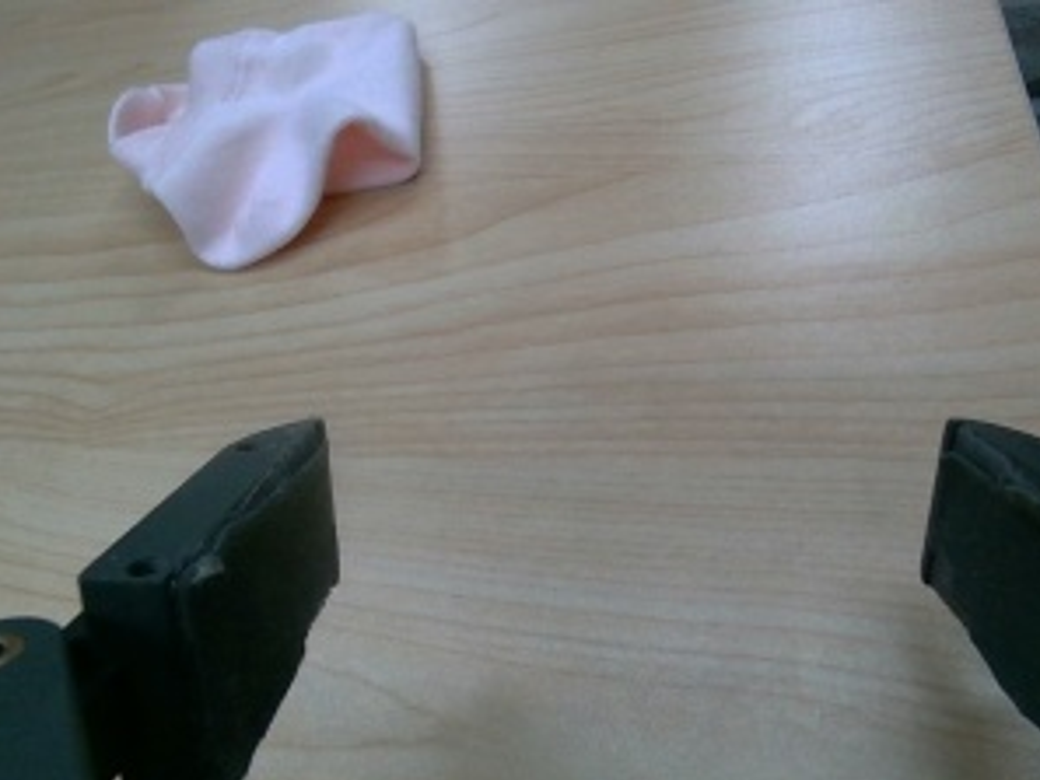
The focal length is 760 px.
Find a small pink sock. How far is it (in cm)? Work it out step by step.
Pixel: (288, 124)
Edges: (152, 194), (416, 49)
Size in pixels = sqrt((416 - 152)^2 + (194 - 49)^2) = 301 px
True size ≈ 8.7 cm
Distance = focal length * true size / size in pixels = 760 * 8.7 / 301 = 22.0 cm
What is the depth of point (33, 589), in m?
0.147
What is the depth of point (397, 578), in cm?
13.1
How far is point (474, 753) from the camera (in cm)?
11.0
